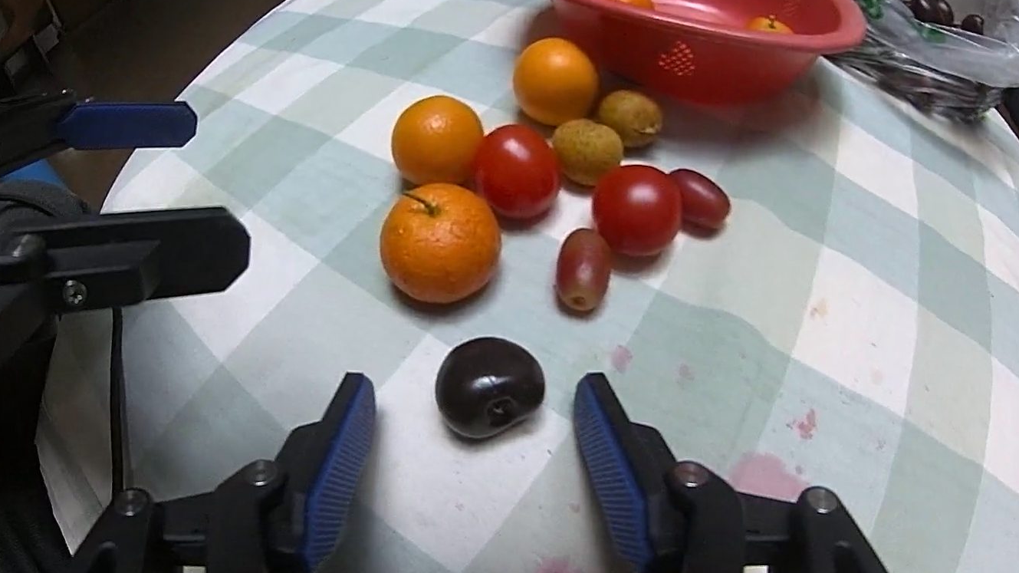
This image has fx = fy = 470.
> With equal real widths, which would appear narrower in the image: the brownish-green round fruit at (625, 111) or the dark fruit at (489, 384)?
the brownish-green round fruit
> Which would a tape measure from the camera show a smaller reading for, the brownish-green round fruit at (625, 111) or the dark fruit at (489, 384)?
the dark fruit
